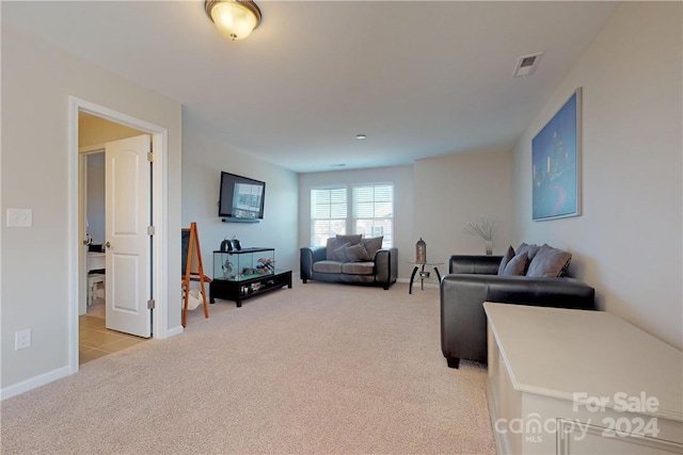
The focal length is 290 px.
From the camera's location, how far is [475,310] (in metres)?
2.02

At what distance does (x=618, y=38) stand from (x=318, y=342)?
118 inches

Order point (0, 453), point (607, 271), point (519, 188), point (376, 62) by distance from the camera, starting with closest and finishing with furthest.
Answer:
point (0, 453) → point (607, 271) → point (376, 62) → point (519, 188)

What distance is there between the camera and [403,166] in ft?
19.2

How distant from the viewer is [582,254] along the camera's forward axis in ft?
6.86

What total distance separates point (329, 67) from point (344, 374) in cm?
235

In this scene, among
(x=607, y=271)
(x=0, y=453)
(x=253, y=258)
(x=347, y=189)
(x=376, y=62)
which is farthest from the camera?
(x=347, y=189)

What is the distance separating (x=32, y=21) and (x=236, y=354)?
2.66 meters

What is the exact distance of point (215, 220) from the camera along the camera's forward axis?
437 centimetres

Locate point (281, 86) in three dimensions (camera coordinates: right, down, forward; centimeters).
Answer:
(-54, -127, 259)

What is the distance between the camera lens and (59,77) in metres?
2.06

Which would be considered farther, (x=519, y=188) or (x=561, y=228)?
(x=519, y=188)

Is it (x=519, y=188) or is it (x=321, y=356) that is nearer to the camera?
(x=321, y=356)

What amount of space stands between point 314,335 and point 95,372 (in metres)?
1.72

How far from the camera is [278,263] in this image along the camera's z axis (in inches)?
235

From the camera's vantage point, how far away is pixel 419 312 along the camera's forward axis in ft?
11.9

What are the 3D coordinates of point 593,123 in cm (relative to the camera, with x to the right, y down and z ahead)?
(169, -70, 192)

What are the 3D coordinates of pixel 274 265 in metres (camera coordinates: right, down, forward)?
(-1.29, 0.74, 5.56)

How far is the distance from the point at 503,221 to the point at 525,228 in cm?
114

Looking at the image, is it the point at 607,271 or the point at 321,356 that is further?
the point at 321,356

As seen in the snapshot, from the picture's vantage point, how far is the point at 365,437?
1448 mm

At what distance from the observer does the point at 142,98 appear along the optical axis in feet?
8.48

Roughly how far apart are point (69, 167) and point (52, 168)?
0.31 feet
